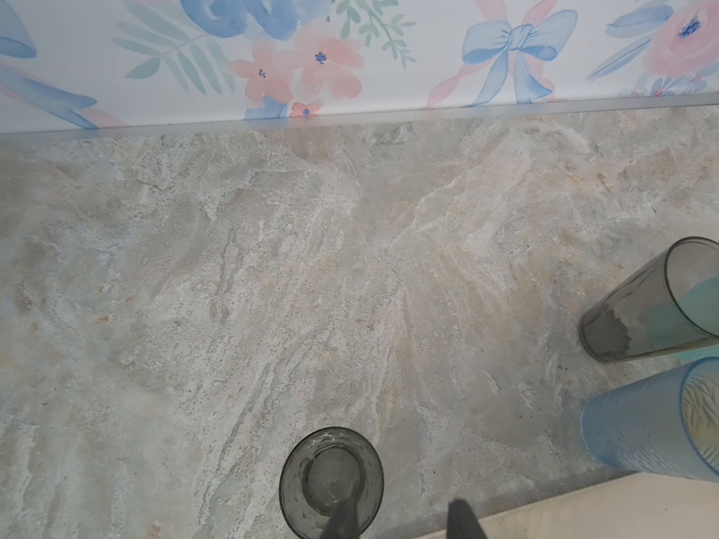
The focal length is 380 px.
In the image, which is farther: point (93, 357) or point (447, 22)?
point (447, 22)

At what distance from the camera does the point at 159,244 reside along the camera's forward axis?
422mm

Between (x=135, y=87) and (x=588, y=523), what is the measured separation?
2.041ft

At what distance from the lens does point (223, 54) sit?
1.444 feet

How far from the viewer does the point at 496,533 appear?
0.32 m

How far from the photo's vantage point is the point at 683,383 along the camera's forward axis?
0.794 ft

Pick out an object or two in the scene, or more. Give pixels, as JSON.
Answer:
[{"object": "pale blue tumbler", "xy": [639, 423]}]

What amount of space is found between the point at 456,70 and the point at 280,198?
0.27m

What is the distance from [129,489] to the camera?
1.097 ft

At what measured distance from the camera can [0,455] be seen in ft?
1.13

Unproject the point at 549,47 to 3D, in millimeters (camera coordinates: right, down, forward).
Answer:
(247, -267, 487)

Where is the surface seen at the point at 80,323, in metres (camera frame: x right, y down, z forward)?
(-0.254, 0.048, 0.388)

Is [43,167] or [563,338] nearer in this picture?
[563,338]

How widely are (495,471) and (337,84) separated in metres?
0.44

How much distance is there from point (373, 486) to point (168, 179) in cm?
36.6

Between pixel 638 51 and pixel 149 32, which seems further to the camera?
pixel 638 51

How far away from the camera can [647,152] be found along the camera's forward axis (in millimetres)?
512

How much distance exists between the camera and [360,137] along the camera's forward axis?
0.49 metres
